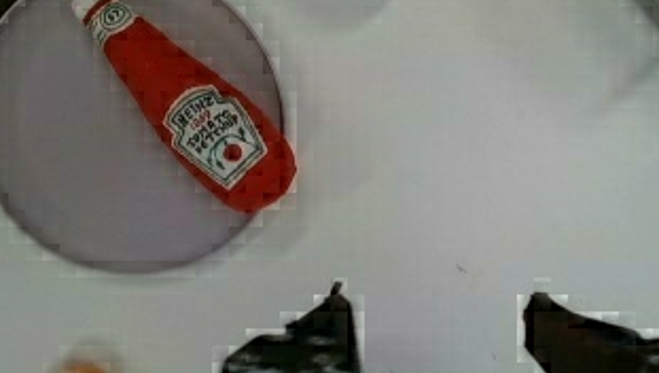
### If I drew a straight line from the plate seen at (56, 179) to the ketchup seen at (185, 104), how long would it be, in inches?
5.2

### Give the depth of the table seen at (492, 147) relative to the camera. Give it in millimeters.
533

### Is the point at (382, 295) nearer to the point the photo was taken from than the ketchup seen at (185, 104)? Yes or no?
No.

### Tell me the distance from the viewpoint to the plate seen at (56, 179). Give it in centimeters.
49.7

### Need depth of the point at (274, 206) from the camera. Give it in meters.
0.521

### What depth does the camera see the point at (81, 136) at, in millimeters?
498

